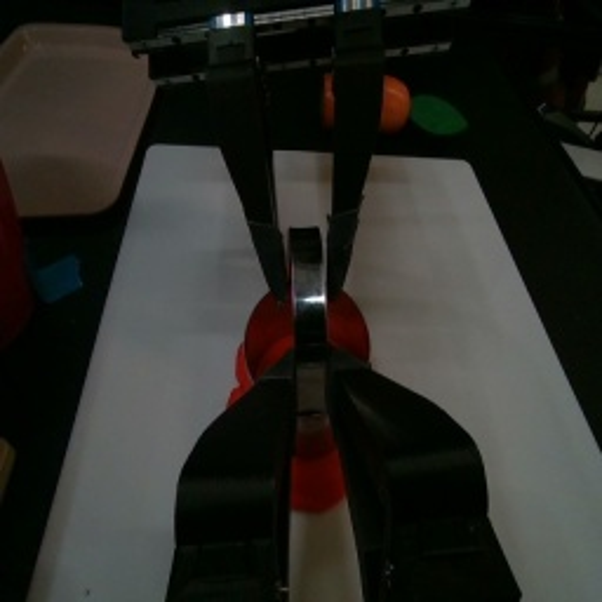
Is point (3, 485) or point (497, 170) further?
point (497, 170)

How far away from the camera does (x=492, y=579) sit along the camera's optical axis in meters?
0.07

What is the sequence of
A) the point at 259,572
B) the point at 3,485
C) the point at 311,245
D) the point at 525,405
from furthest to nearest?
the point at 525,405 → the point at 3,485 → the point at 311,245 → the point at 259,572

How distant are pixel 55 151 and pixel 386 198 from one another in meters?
0.25

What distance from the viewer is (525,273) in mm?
254

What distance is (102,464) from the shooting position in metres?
0.16

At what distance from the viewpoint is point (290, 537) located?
0.16 m

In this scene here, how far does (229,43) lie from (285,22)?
2.3 cm

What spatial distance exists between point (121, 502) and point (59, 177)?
0.19 metres

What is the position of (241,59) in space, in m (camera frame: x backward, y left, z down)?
(-0.134, 0.023, -0.067)

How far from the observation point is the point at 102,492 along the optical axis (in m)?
0.16

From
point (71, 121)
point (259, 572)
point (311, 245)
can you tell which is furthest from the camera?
point (71, 121)

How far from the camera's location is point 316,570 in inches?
5.98

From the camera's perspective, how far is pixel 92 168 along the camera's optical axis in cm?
26.6

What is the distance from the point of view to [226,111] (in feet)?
0.45

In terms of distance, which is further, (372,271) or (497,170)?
(497,170)

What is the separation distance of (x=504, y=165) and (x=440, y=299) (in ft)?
0.50

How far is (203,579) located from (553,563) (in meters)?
0.17

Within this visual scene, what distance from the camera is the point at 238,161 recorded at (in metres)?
0.14

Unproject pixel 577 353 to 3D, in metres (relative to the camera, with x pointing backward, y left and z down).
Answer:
(-0.223, -0.168, 0.022)

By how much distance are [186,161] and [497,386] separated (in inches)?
9.49

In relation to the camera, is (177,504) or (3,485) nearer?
(177,504)

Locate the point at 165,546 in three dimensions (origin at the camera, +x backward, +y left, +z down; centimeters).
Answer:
(-15.1, 5.7, 7.5)
